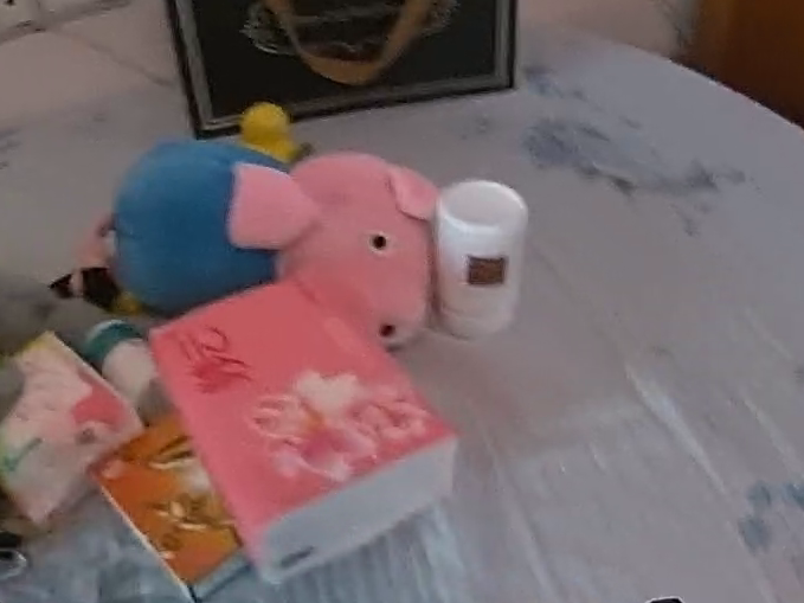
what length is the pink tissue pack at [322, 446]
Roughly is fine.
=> I'd put the pink tissue pack at [322, 446] at 12 cm.
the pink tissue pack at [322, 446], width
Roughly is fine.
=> It measures about 9 cm.
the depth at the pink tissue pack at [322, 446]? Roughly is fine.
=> Roughly 27 cm from the viewpoint.
